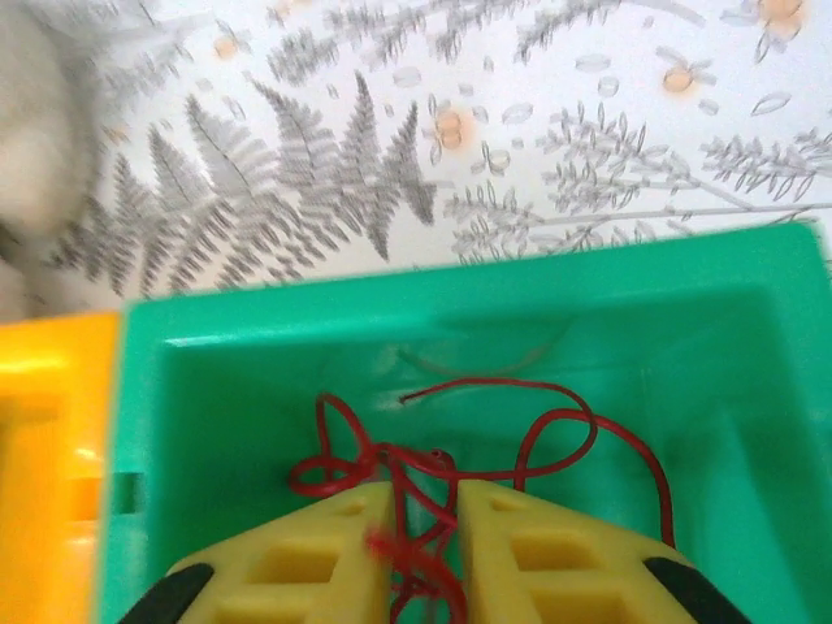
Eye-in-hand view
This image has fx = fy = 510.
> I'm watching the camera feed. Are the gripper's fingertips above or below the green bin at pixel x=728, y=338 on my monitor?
below
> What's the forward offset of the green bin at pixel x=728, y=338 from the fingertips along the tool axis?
about 8 mm
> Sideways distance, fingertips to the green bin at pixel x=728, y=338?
53 mm to the right
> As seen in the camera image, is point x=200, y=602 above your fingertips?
no
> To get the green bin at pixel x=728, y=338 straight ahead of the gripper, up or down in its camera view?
up
